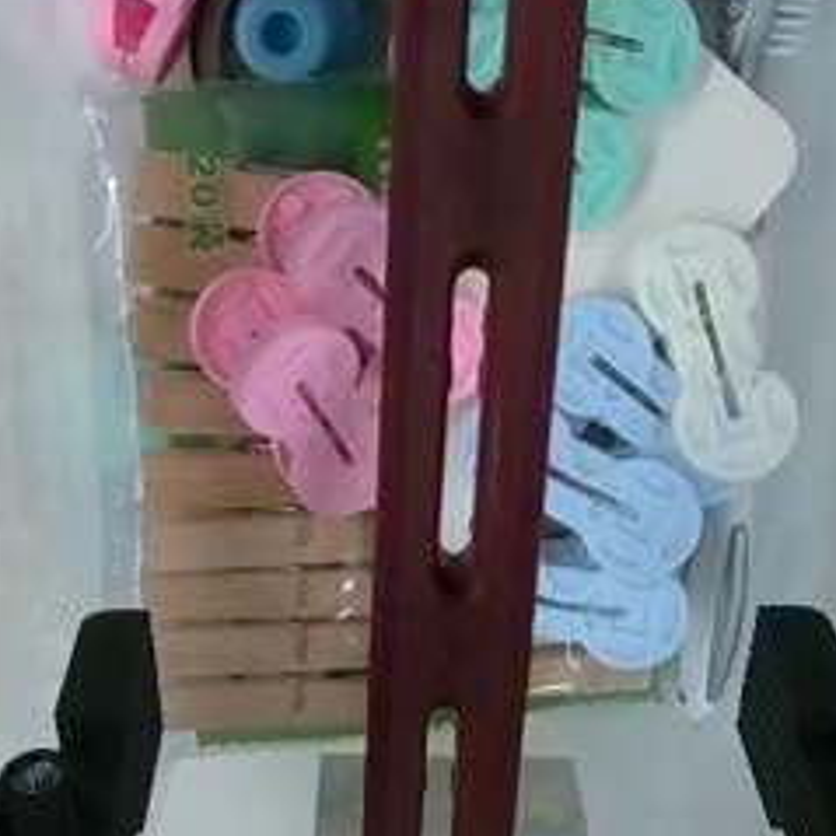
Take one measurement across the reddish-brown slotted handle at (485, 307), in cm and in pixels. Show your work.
Physical size ≈ 1.9 cm
Edge pixels: (390, 302), (558, 311)
Apparent size = √((558 - 390)² + (311 - 302)²) = 168 px
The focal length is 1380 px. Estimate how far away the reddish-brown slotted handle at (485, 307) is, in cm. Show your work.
Depth = focal length × physical size / apparent size = 1380 × 1.9 / 168 = 15.6 cm
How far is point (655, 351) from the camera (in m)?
0.297
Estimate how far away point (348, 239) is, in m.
0.276
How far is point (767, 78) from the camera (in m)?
0.299
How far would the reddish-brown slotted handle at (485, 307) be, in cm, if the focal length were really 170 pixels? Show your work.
Depth = focal length × physical size / apparent size = 170 × 1.9 / 168 = 1.9 cm
